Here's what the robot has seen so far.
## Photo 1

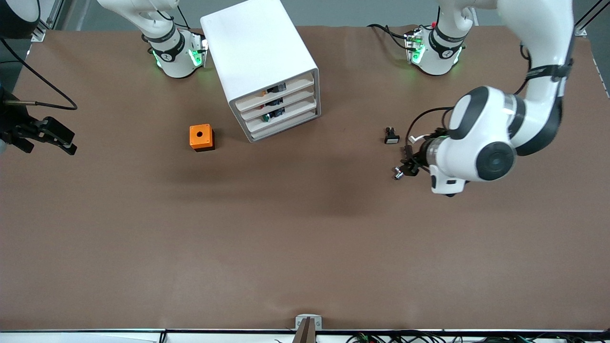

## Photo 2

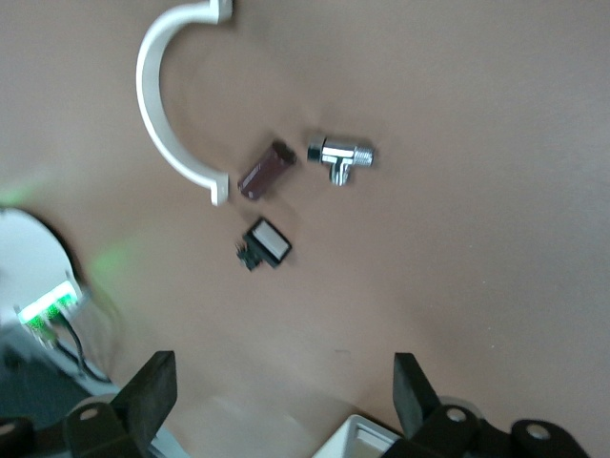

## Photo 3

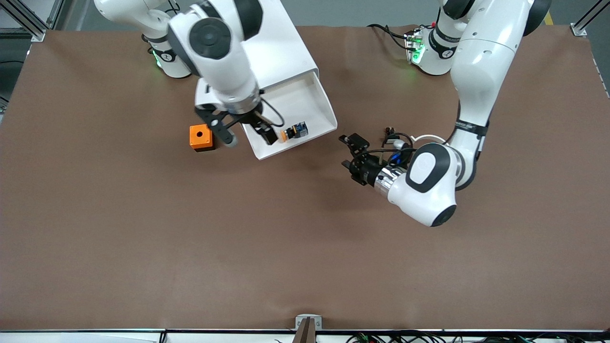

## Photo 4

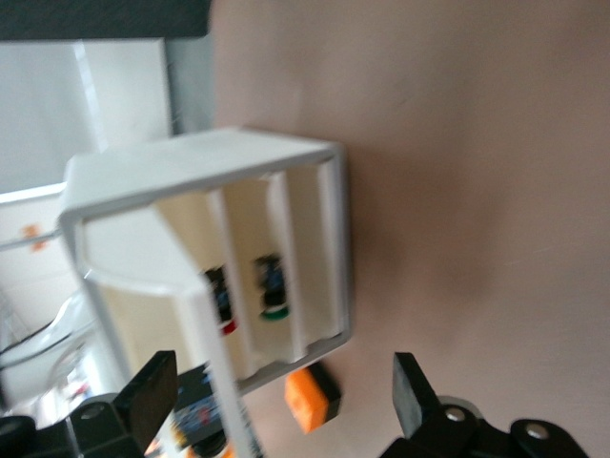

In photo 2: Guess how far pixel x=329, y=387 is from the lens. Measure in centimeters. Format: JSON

{"answer_cm": 51.7}

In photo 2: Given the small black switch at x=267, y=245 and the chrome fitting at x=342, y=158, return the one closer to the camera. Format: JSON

{"answer": "chrome fitting"}

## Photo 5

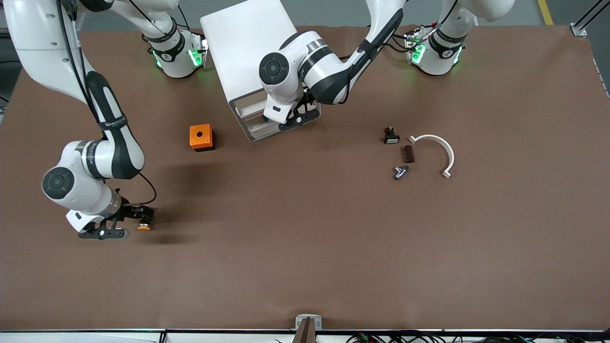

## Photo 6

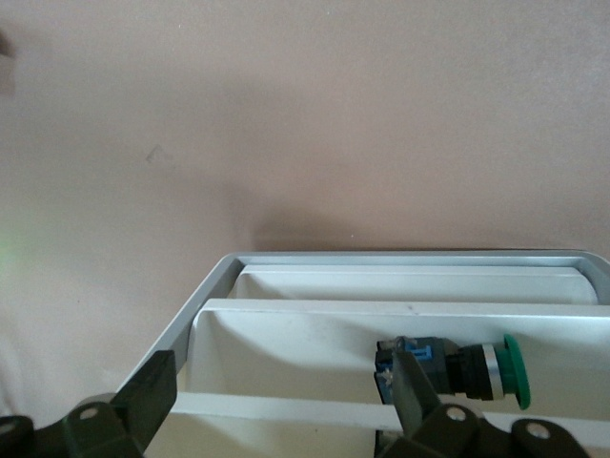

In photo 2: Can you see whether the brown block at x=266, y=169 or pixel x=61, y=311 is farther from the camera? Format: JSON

{"answer": "pixel x=61, y=311"}

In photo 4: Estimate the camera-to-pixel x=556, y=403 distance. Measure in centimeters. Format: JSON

{"answer_cm": 28.2}

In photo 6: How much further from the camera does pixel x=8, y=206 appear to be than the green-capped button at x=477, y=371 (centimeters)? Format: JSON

{"answer_cm": 16.8}

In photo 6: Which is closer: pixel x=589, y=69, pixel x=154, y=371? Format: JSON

{"answer": "pixel x=154, y=371"}

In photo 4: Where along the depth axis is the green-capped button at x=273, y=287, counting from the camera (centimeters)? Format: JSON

{"answer_cm": 45.1}

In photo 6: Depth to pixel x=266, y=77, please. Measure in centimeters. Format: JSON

{"answer_cm": 26.3}

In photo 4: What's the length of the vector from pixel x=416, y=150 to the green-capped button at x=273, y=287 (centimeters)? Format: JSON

{"answer_cm": 23.0}

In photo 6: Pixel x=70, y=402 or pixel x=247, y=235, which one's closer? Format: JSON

{"answer": "pixel x=247, y=235"}

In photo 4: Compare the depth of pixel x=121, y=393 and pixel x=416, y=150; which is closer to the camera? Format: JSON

{"answer": "pixel x=121, y=393"}

